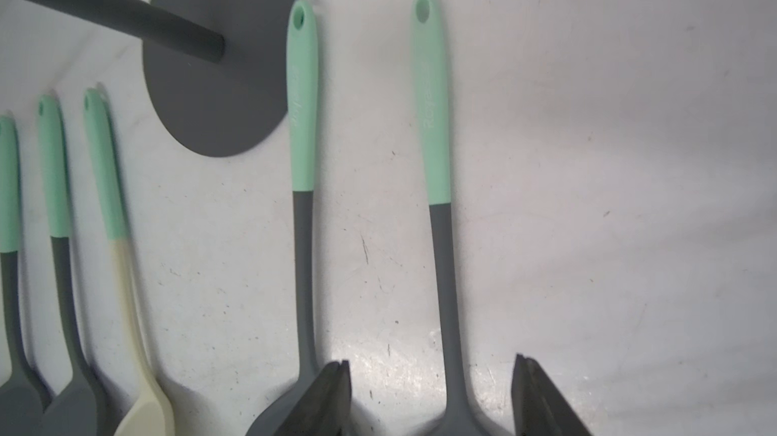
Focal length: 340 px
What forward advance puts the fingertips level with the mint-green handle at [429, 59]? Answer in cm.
13.4 centimetres

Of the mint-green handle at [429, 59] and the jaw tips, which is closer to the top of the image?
the mint-green handle at [429, 59]

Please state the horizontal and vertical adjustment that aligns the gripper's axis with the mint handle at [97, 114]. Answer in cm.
left: 26.3 centimetres and up: 1.7 centimetres

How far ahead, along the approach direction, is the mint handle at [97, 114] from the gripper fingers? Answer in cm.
19.7 centimetres

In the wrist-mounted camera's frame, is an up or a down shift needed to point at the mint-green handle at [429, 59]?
up

